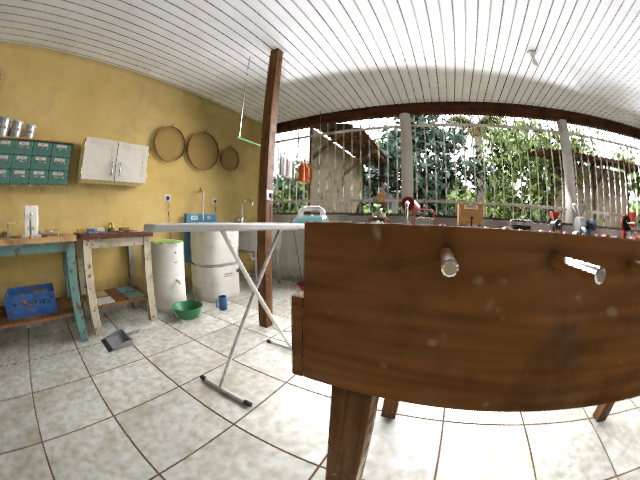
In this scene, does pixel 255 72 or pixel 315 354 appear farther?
pixel 255 72

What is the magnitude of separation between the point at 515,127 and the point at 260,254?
10.822 ft

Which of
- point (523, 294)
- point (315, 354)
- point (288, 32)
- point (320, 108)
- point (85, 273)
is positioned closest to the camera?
point (523, 294)

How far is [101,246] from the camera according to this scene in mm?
1407

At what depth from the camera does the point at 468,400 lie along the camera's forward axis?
0.248 metres

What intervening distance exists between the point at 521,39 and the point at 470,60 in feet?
1.969

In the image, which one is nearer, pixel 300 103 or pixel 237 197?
pixel 300 103

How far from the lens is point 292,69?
220.9 centimetres

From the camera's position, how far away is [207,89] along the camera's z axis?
2468 millimetres

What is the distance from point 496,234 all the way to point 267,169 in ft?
6.085

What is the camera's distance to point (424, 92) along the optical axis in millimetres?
2477

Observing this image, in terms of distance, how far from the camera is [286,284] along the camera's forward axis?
3.523 m

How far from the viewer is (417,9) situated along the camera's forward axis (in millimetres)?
1190

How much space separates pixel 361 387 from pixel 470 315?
0.185m

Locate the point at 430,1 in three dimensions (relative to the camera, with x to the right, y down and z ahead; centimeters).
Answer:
(78.4, -169.1, 107.3)

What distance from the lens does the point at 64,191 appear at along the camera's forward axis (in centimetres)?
135.8

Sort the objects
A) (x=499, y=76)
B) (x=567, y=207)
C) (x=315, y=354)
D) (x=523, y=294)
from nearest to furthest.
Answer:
(x=523, y=294) → (x=315, y=354) → (x=499, y=76) → (x=567, y=207)

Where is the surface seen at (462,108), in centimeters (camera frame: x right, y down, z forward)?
(179.9, -166.0, 250.7)

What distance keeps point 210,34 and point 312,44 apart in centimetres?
91.7

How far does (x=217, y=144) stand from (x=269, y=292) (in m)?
2.142

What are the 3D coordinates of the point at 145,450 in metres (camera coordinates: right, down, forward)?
(-0.692, 0.835, 0.565)

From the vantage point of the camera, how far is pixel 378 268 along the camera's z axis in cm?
30.3

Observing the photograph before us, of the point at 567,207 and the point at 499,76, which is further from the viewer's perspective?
the point at 567,207
